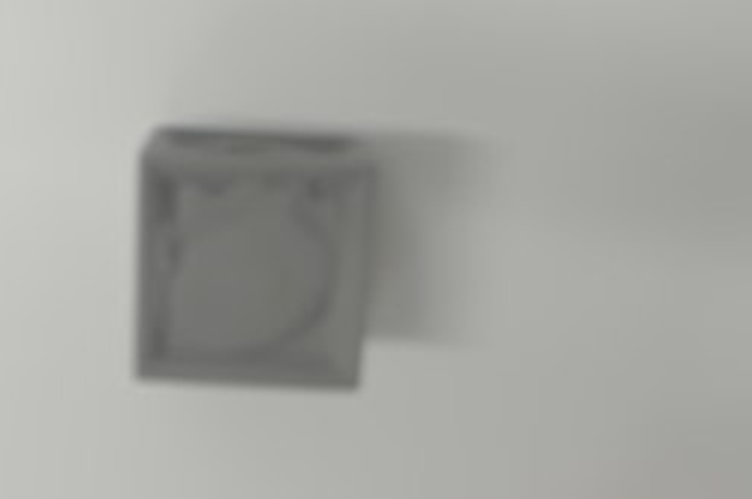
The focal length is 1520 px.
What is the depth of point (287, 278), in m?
0.350
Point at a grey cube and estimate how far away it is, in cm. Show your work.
Position in the image: (254, 251)
Edge pixels: (140, 252), (369, 264)
Apparent size = √((369 − 140)² + (264 − 252)²) = 229 px
Actual size ≈ 5.2 cm
Depth = focal length × actual size / apparent size = 1520 × 5.2 / 229 = 34.5 cm
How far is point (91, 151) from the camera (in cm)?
39.4
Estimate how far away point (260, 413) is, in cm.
41.2
